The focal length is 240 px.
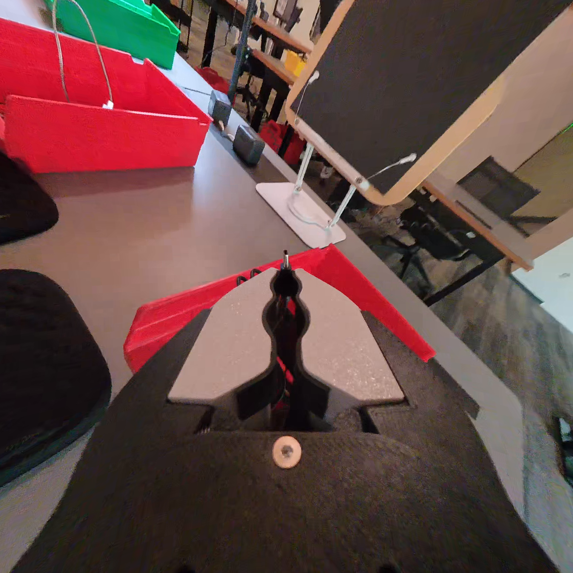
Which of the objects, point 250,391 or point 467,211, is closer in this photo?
point 250,391

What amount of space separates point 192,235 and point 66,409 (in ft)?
0.904

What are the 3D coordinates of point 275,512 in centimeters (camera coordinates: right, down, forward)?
(-0.2, 3.9, 4.2)

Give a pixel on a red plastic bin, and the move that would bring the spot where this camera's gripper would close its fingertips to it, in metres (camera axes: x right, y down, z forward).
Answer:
(356, 279), offset (0.107, -0.003, 0.219)

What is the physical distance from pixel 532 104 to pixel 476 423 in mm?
6920

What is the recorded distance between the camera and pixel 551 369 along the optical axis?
2357 millimetres

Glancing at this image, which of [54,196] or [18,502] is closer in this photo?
[18,502]

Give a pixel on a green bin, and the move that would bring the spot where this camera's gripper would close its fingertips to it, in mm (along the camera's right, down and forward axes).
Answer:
(124, 31), offset (-446, -695, 517)

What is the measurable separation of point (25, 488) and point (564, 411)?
125.89 inches

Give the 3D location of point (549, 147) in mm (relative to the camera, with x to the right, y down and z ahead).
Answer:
(5038, -2658, 4609)

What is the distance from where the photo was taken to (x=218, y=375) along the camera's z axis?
70mm

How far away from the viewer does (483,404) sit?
464mm

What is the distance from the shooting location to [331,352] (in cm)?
7.8

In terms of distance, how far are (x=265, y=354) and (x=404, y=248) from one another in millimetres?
2388

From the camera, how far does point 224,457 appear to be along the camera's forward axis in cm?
4.9

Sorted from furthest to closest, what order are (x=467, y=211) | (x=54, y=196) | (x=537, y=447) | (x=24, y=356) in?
(x=537, y=447) > (x=467, y=211) > (x=54, y=196) > (x=24, y=356)

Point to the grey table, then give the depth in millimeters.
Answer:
(139, 217), 370 millimeters

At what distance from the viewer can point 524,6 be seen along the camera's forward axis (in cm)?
31.7

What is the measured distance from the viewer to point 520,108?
4.569 m

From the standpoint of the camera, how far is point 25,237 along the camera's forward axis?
0.279 meters

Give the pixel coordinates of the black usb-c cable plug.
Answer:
(285,263)
